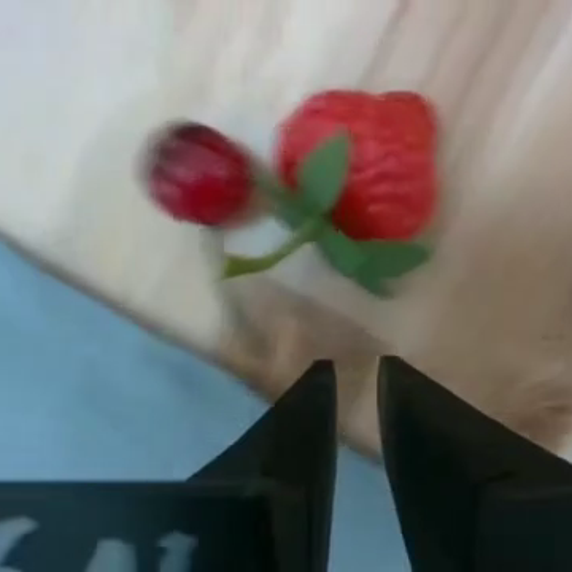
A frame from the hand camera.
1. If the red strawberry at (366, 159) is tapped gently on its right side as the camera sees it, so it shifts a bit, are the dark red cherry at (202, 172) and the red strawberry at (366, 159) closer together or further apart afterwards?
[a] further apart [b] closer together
b
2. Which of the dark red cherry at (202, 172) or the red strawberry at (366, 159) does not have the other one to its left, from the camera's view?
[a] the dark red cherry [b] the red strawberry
a
